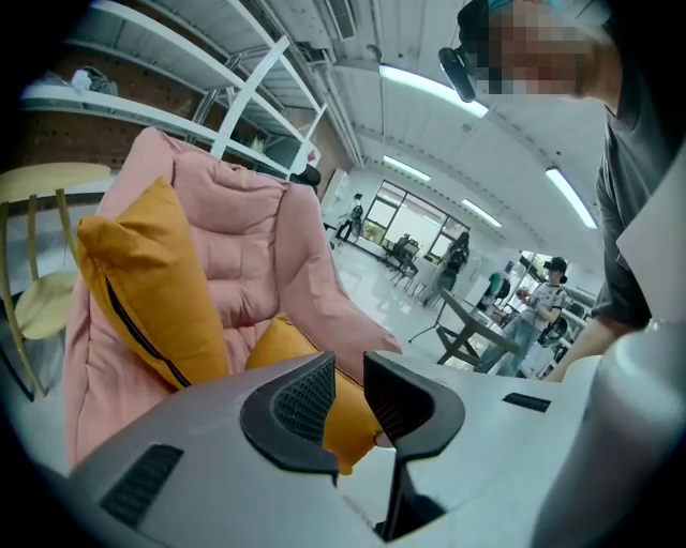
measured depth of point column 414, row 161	3.31 m.
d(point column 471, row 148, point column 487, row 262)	3.86 m.
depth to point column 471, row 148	1.94 m.
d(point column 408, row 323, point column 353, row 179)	4.44 m.
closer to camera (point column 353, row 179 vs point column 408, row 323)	Point column 408, row 323.
